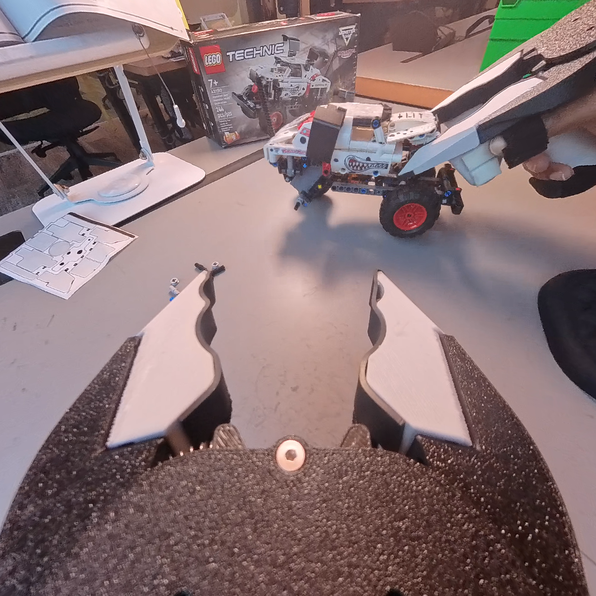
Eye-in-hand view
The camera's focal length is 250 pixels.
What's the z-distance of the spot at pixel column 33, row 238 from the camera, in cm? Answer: around 31.2 centimeters
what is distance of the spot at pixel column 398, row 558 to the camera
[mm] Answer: around 40 millimeters
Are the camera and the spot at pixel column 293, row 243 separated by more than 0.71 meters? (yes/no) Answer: no
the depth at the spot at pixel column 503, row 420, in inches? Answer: around 2.5 inches
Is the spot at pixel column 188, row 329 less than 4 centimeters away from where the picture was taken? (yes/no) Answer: no
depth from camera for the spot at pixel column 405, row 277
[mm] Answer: around 247 millimeters
